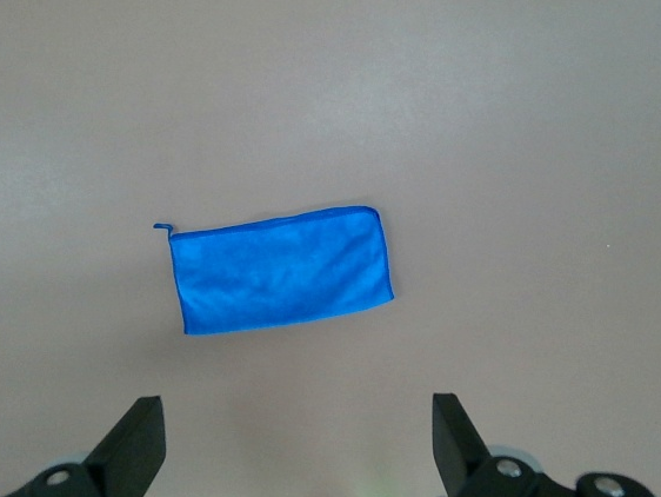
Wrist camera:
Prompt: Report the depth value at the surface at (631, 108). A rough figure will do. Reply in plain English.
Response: Measured from the camera, the surface at (631, 108) is 59 centimeters away.

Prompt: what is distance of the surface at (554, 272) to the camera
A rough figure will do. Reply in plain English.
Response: Looking through the camera, the surface at (554, 272) is about 63 centimeters away.

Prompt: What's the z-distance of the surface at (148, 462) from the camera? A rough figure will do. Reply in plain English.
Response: Seen from the camera, the surface at (148, 462) lies at a depth of 14 centimeters.

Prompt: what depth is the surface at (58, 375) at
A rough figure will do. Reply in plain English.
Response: The surface at (58, 375) appears at a camera distance of 66 centimeters.

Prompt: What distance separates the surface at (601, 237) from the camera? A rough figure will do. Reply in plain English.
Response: The surface at (601, 237) is at a depth of 62 centimeters.

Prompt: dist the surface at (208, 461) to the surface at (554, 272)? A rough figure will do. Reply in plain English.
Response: The estimated distance from the surface at (554, 272) to the surface at (208, 461) is 58 centimeters.

